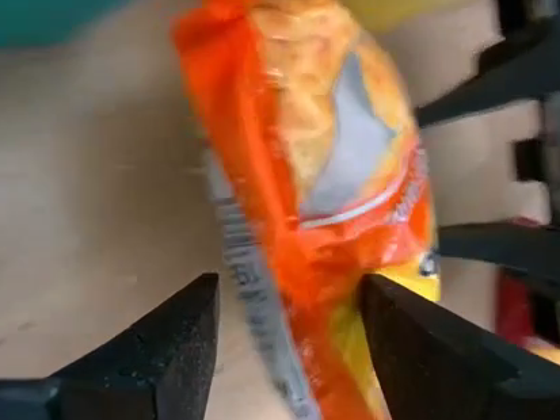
The distance between the lens and the point at (120, 96) is 0.133 m.
The scene depth at the point at (540, 260) is 0.203 m.
The point at (65, 148) lies at roughly 0.120 m from the camera.
Between the point at (400, 394) and the point at (229, 408), the one closer to the camera is the point at (400, 394).
The distance of the point at (540, 260) from the point at (120, 96) is about 0.189 m.
Of the point at (141, 358) and the point at (429, 170), the camera is farther from the point at (429, 170).
